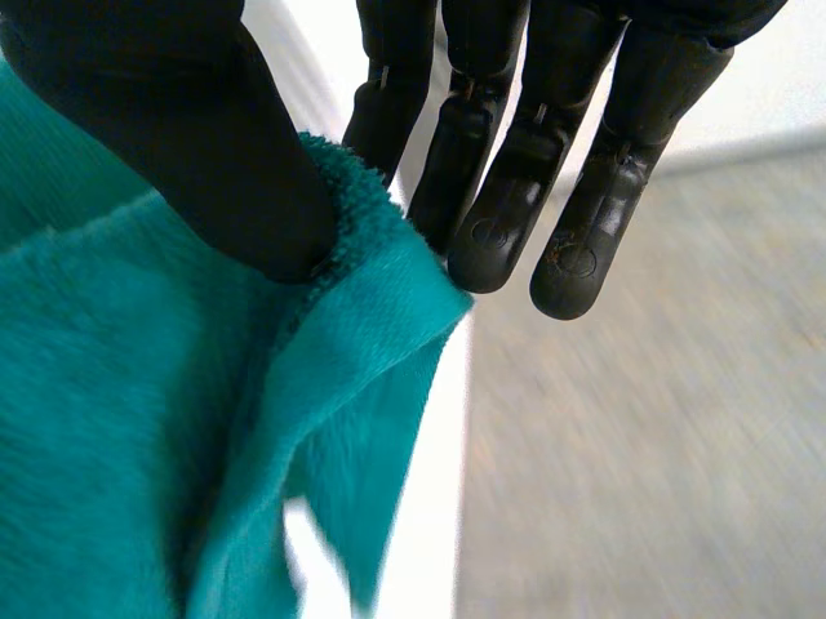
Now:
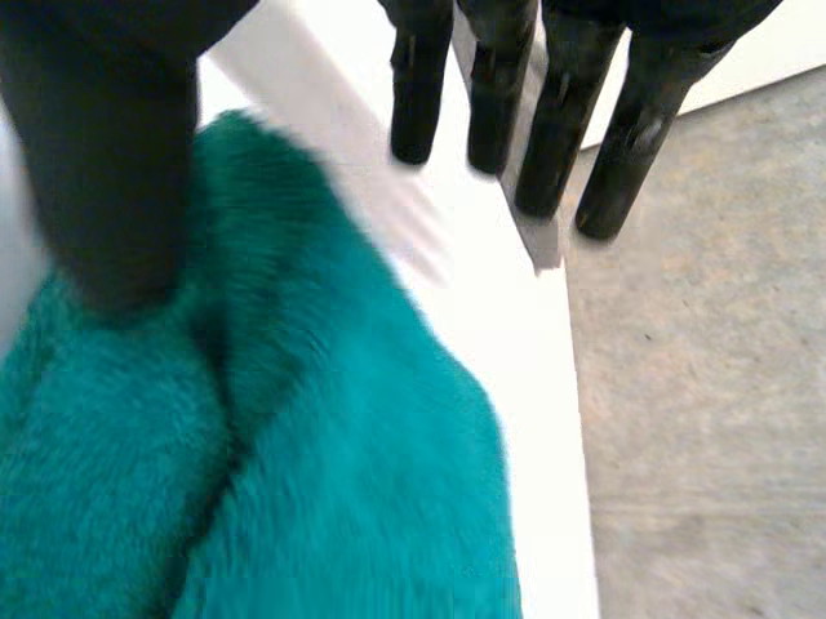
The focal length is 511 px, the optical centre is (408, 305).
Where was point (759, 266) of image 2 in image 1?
[652, 331]
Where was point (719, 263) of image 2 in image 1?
[617, 324]
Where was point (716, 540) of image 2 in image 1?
[580, 607]
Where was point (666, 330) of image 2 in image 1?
[560, 383]
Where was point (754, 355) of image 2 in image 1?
[638, 417]
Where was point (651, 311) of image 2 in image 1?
[548, 363]
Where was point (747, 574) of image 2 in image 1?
out of view
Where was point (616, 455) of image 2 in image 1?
[494, 508]
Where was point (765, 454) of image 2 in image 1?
[637, 519]
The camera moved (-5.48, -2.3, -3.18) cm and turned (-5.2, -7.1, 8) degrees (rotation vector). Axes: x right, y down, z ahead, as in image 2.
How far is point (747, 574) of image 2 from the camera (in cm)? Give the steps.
Same point in image 1: out of view, so can't triangulate
Estimated depth: about 51.2 cm
